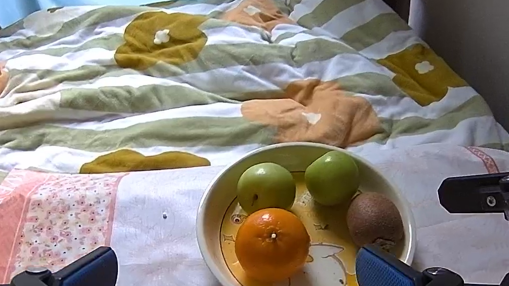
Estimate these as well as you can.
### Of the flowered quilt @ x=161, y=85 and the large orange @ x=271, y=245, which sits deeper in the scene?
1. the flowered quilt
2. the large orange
1

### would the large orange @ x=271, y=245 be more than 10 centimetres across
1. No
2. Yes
1

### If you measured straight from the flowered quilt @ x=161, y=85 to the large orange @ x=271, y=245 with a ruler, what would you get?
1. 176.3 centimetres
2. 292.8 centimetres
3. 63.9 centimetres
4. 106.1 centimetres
3

